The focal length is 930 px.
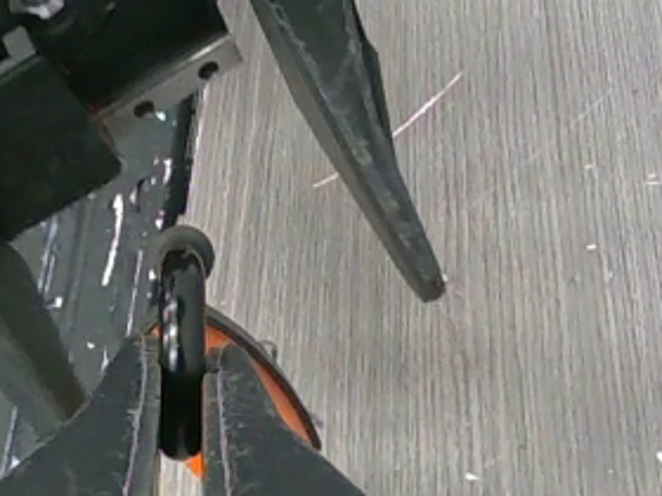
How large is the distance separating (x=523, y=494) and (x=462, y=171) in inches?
5.22

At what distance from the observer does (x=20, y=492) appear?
8.3 centimetres

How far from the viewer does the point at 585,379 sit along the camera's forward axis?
0.33m

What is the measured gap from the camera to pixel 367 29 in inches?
17.39

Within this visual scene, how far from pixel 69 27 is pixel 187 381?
117 mm

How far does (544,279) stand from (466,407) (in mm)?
55

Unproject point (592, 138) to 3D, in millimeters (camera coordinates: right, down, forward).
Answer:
(99, -42, 375)

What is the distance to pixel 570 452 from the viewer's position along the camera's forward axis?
32.0cm

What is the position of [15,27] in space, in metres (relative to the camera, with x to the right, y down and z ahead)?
(-0.072, -0.051, 0.205)

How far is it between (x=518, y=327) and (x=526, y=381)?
0.069ft

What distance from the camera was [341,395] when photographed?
357 mm

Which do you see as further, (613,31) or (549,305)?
(613,31)

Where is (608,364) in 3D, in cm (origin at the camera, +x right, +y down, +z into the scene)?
(9.3, 4.0, 33.0)

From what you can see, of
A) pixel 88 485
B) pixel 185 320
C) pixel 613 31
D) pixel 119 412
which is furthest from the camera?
pixel 613 31

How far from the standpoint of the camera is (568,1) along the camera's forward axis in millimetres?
410

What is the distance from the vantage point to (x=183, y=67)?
23.6cm

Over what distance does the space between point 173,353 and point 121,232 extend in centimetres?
31.7

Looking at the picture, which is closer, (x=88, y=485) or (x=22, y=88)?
(x=88, y=485)

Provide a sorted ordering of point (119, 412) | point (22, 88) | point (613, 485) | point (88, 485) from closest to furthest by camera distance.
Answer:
point (88, 485) → point (119, 412) → point (22, 88) → point (613, 485)

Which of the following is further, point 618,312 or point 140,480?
point 618,312

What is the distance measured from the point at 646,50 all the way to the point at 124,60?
0.23 meters

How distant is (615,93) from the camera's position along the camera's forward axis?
1.249ft

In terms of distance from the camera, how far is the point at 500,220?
37.0cm
